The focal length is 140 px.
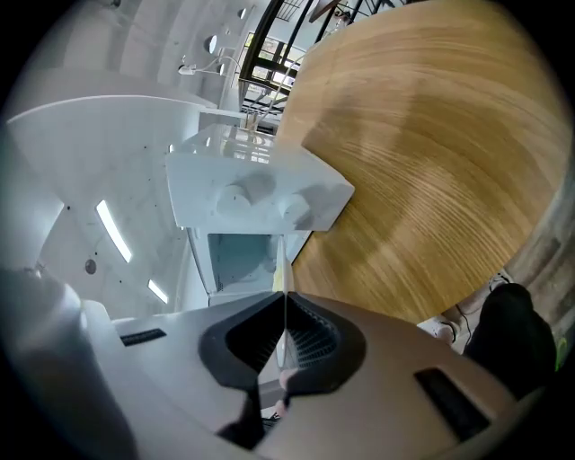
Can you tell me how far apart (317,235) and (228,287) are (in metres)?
0.338

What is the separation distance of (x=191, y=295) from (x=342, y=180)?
5.996 meters

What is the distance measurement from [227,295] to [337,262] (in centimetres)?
36.0

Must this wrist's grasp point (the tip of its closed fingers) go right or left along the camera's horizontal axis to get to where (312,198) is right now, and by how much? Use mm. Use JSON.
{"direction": "right", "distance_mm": 40}

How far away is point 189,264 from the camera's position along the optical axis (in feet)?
15.378

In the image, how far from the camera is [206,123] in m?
3.605

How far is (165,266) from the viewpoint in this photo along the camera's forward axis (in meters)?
4.136

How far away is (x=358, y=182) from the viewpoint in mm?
210

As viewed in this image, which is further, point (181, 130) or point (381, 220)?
point (181, 130)

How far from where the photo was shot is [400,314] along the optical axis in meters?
0.132

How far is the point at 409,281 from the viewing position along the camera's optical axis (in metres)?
0.131

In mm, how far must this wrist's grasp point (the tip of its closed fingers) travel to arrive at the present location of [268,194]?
107

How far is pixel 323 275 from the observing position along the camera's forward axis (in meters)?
0.281

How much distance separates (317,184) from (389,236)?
0.123 m

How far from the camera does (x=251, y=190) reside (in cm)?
14.5

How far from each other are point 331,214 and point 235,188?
0.520 feet

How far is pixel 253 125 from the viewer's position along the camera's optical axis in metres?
1.493

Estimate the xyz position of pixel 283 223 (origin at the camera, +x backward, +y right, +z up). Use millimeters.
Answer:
(-206, -7, 7)

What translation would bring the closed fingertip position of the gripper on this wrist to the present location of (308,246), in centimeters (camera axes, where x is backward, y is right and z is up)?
(-23.0, 5.8, 0.6)

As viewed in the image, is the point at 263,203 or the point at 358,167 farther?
the point at 358,167

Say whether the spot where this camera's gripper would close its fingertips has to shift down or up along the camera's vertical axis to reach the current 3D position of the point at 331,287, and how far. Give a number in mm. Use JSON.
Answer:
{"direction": "down", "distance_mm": 70}

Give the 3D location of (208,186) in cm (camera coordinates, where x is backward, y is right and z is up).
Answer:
(-12.7, -8.3, 4.4)

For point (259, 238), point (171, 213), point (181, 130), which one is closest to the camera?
point (259, 238)

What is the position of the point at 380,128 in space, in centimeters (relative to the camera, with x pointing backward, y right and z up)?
(-16.0, 14.5, 15.7)

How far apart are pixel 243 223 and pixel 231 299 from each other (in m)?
0.337

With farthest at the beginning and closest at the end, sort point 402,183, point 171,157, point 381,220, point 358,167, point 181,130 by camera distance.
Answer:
point 181,130 → point 358,167 → point 381,220 → point 402,183 → point 171,157

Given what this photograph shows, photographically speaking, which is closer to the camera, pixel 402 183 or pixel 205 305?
pixel 402 183
